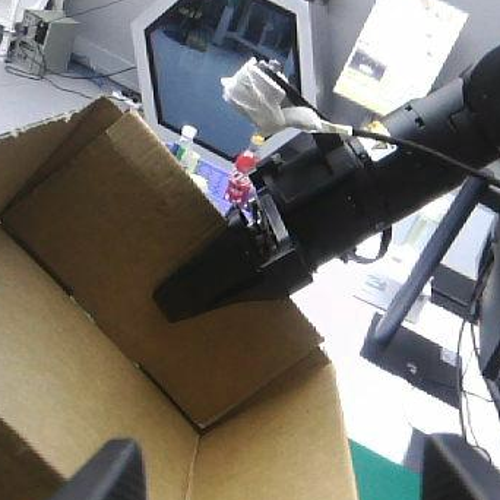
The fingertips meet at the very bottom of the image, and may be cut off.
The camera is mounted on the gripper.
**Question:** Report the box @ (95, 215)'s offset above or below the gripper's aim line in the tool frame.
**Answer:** 3.2 centimetres down.

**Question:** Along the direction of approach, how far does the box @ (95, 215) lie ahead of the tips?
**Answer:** 30.7 centimetres.

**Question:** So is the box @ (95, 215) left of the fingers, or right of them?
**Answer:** Left.

